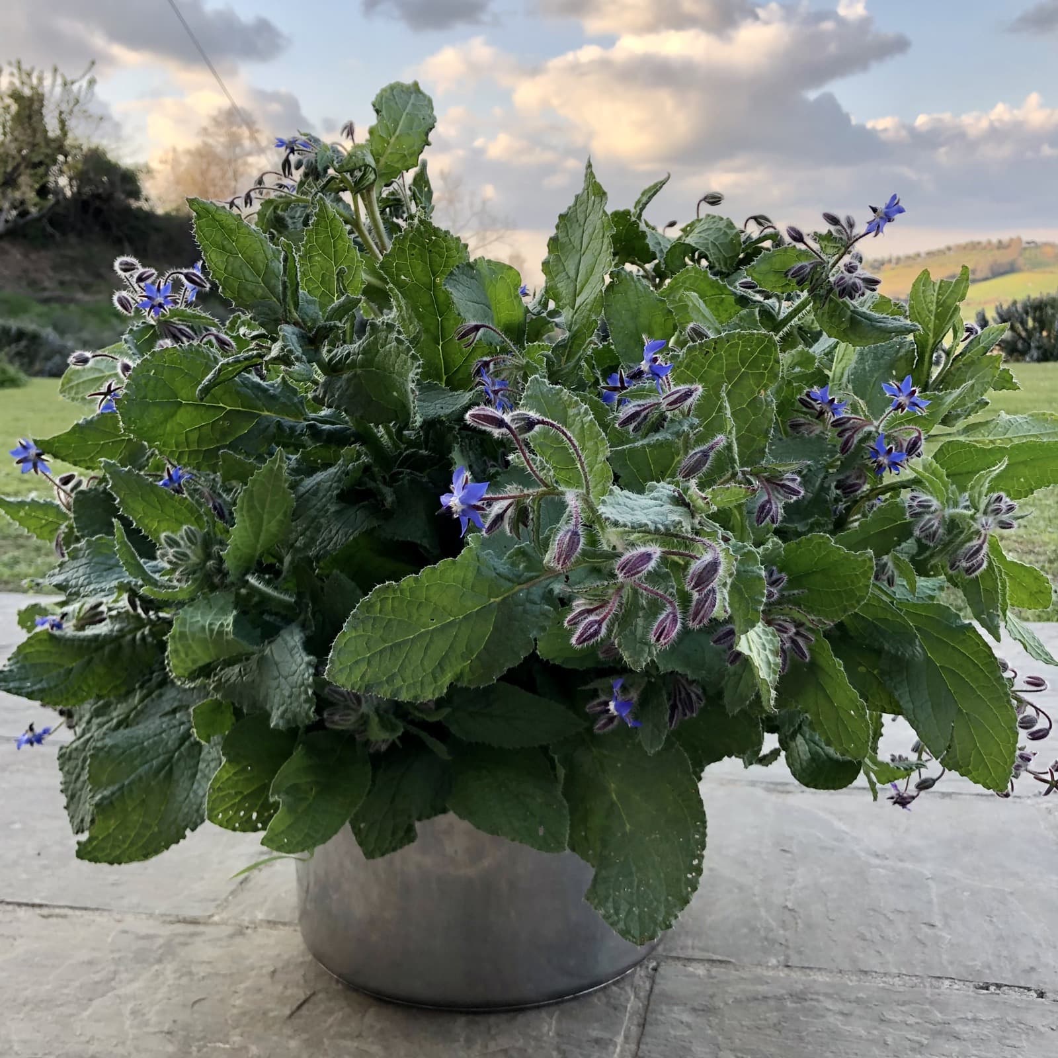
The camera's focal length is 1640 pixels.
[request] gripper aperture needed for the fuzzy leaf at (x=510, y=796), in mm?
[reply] 65
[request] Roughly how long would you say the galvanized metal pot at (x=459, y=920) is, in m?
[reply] 0.263
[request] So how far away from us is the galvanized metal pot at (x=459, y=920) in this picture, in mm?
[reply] 1198
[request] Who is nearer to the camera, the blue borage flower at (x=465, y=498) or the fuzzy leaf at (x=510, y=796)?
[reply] blue borage flower
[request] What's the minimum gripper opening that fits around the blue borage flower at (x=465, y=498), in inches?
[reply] 0.9
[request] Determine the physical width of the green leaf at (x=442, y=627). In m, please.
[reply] 0.068
